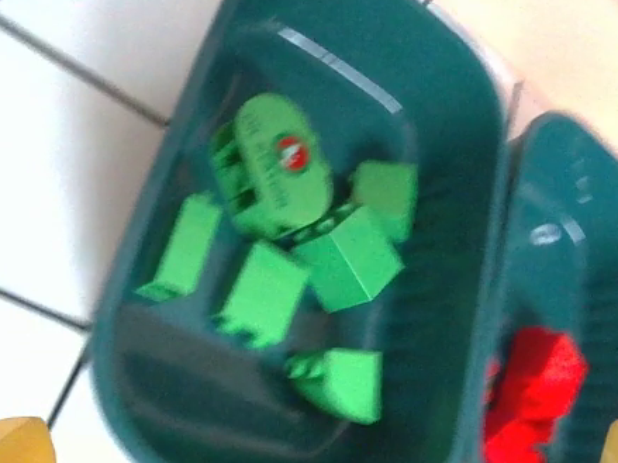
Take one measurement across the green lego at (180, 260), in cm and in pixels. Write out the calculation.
Real size ≈ 4.8 cm
Edge pixels: (158, 302), (212, 203)
Size in pixels = sqrt((212 - 158)^2 + (302 - 203)^2) = 113 px
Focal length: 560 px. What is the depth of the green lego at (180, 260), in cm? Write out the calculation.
Distance from the camera = focal length * real size / size in pixels = 560 * 4.8 / 113 = 23.8 cm
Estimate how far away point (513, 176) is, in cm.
30.0
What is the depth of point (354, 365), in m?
0.254
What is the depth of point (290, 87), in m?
0.300
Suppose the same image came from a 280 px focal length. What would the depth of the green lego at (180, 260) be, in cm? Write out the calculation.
Distance from the camera = focal length * real size / size in pixels = 280 * 4.8 / 113 = 11.9 cm
